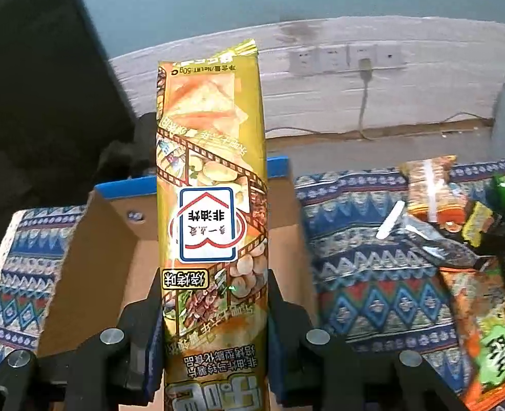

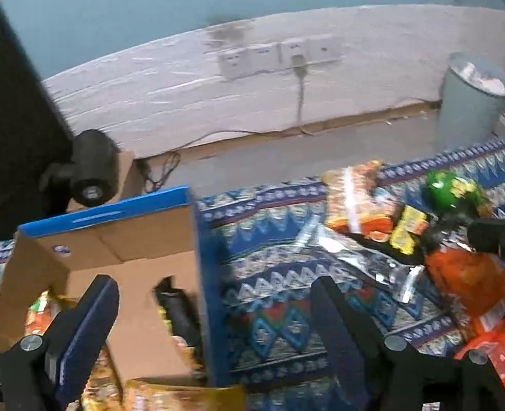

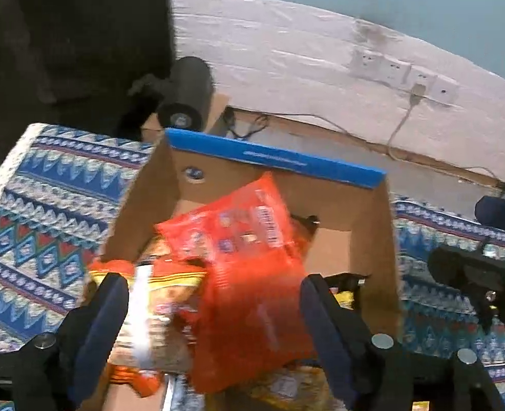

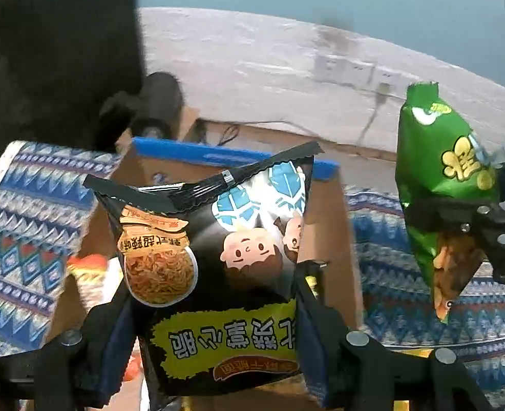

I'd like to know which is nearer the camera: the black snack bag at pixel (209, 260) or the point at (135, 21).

black snack bag at pixel (209, 260)

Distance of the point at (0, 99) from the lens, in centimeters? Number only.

37.8

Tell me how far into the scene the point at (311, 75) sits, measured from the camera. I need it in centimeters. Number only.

84.5

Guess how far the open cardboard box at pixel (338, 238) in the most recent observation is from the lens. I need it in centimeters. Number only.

29.4

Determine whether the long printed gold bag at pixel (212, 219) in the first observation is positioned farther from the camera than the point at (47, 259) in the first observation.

Nope.

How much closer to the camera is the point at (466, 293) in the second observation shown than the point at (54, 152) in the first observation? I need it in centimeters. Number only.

30.2

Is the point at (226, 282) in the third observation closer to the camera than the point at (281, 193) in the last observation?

Nope.

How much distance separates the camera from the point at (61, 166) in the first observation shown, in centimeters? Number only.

59.7

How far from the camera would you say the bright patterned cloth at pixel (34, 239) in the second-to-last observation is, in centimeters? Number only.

32.2

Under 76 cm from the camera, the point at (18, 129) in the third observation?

Yep.

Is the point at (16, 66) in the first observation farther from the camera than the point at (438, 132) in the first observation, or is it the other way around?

point at (438, 132) in the first observation

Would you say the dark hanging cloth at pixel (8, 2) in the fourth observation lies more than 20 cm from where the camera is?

Yep.

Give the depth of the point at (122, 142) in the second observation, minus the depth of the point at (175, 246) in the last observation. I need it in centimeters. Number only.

84.5

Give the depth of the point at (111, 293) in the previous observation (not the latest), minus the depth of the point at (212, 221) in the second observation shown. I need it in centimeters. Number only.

-30.2

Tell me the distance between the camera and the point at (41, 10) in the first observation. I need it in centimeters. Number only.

47.5

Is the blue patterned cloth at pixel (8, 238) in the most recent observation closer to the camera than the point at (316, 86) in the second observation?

Yep.

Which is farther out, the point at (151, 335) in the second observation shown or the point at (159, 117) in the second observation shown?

point at (159, 117) in the second observation shown

